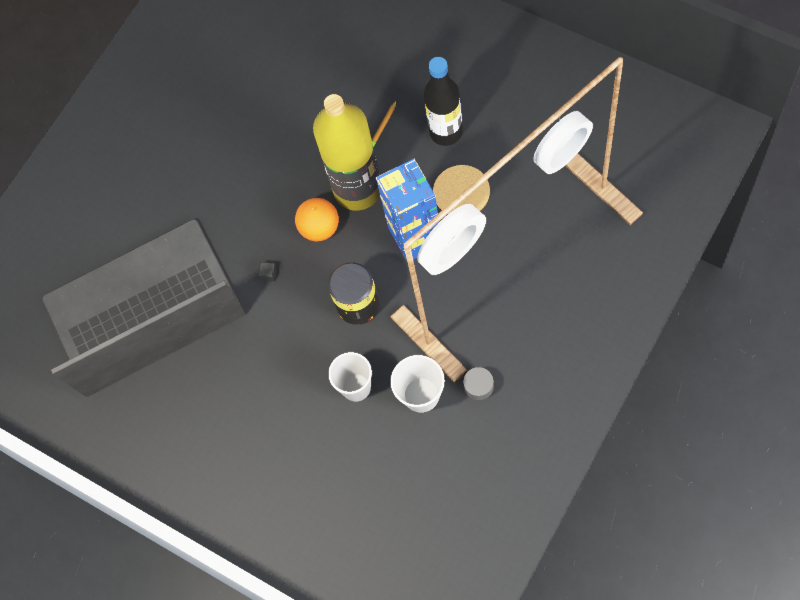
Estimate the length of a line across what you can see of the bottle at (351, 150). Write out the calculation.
Real span: about 8.5 cm
Edge pixels: (322, 158), (372, 145)
Span in the image = sqrt((372 - 322)^2 + (158 - 145)^2) = 52 px
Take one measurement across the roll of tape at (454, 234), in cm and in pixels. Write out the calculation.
Real span: about 11.0 cm
Edge pixels: (423, 266), (478, 211)
Span in the image = sqrt((478 - 423)^2 + (266 - 211)^2) = 78 px
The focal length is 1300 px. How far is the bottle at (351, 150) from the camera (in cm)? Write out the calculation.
Depth = focal length * real span / span in the image = 1300 * 8.5 / 52 = 212.5 cm
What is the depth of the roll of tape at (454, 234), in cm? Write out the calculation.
Depth = focal length * real span / span in the image = 1300 * 11.0 / 78 = 183.3 cm
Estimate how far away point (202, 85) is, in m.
2.416
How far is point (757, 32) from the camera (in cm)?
209.2
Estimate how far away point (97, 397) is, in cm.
222.3
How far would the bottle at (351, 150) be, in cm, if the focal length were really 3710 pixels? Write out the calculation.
Depth = focal length * real span / span in the image = 3710 * 8.5 / 52 = 606.4 cm
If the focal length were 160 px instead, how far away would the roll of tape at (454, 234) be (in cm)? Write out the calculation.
Depth = focal length * real span / span in the image = 160 * 11.0 / 78 = 22.6 cm
